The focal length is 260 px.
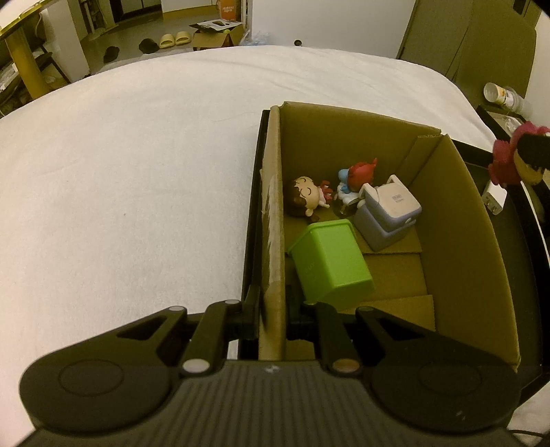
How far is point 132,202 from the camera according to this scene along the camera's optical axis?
9.74 inches

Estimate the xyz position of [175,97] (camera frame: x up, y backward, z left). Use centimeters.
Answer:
(20.1, -33.6, 14.4)

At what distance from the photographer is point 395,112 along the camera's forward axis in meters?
0.343

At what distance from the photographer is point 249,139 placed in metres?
0.294

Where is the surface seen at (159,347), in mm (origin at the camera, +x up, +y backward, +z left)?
(-35, -66, 33)

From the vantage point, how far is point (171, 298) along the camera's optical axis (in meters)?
0.204

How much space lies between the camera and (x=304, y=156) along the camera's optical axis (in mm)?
212

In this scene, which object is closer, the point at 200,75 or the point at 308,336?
the point at 308,336

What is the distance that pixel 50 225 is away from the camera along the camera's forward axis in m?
0.230

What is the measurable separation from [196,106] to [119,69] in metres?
0.276

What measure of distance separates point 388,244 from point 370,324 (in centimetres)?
16.3

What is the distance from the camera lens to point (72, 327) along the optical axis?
18.1cm

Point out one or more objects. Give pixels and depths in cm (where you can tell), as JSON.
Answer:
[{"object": "cardboard box", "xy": [474, 248], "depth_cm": 15.1}, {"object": "doll", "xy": [305, 197], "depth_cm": 21.4}, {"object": "green bin", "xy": [329, 264], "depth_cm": 16.2}, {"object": "grey cube", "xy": [388, 214], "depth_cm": 18.9}, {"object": "white charger", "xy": [493, 196]}, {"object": "white bed", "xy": [137, 171], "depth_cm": 26.7}]

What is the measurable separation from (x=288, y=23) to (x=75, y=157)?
1.336m

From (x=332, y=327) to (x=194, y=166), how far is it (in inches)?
9.55

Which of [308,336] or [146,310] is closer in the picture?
[308,336]

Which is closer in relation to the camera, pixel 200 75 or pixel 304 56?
pixel 200 75

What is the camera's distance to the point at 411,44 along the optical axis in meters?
1.023
